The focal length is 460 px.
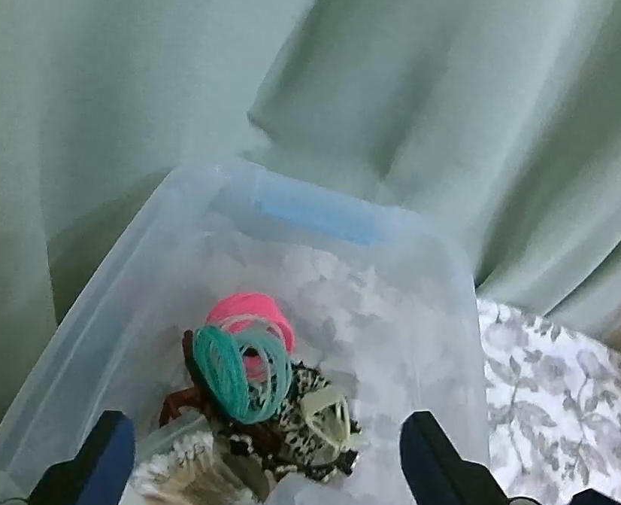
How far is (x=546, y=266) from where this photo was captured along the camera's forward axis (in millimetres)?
460

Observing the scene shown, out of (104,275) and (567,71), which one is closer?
(104,275)

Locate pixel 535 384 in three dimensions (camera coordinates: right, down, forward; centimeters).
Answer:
(25.4, 13.9, 45.9)

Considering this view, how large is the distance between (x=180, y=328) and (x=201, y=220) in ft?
0.393

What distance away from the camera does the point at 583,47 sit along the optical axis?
13.33 inches

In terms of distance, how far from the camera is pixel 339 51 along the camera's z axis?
1.207ft

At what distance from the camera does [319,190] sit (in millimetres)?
322

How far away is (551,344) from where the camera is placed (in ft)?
1.693

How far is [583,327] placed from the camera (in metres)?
0.535

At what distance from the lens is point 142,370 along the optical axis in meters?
0.352

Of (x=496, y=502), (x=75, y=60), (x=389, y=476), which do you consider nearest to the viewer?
(x=496, y=502)

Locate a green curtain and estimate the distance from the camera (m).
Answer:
[192,7], 0.289 m

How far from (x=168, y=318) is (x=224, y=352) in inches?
5.06

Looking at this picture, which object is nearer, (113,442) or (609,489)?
(113,442)

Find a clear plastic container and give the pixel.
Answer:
[86,339]

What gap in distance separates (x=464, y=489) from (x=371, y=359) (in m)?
0.355

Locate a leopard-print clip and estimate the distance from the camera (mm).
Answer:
[312,429], 303 mm

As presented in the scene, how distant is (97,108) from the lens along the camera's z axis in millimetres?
324

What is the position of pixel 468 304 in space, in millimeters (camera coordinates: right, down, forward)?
(97, 30, 272)

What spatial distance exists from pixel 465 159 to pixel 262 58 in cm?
19.9
